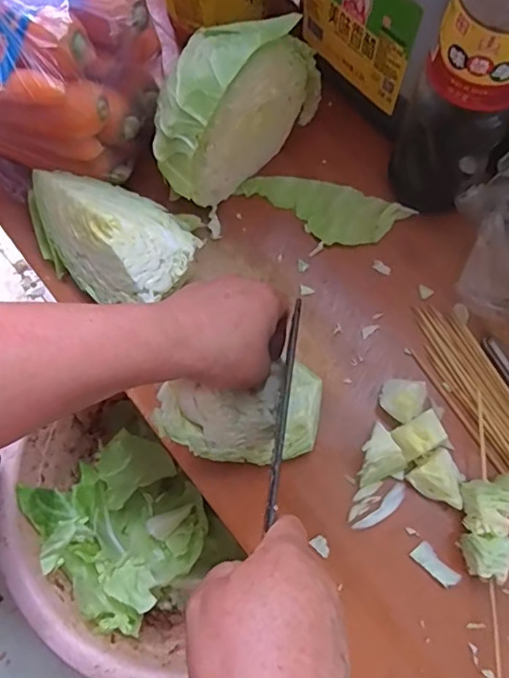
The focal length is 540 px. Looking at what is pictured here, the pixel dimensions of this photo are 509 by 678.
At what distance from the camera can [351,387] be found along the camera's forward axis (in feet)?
1.508

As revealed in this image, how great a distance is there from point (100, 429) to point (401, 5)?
0.547 meters

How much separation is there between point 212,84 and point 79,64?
4.24 inches

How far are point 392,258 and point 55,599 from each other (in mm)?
452

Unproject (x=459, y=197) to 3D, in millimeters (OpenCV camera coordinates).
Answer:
(177, -123, 470)

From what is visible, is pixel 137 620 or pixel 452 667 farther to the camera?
pixel 137 620

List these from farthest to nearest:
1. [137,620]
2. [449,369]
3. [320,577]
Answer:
[137,620] → [449,369] → [320,577]

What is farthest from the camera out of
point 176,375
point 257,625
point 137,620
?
point 137,620

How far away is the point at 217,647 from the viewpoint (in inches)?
9.55

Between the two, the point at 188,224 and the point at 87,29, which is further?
the point at 188,224

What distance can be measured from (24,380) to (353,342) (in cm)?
28.7

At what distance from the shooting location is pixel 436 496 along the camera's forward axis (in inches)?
16.53

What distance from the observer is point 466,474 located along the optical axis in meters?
0.428

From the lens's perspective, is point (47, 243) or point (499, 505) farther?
point (47, 243)

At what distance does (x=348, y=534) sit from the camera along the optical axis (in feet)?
1.389

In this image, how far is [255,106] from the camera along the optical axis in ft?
1.411

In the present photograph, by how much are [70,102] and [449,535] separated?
0.434m

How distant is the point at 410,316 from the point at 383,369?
0.055 meters

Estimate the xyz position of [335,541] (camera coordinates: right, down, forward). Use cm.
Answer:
(6.3, 15.8, 42.3)

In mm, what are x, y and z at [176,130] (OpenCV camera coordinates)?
(-59, -158, 411)

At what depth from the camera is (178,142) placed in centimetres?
41.7

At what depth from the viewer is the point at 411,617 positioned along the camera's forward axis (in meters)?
0.404

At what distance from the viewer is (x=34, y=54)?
38.6 centimetres
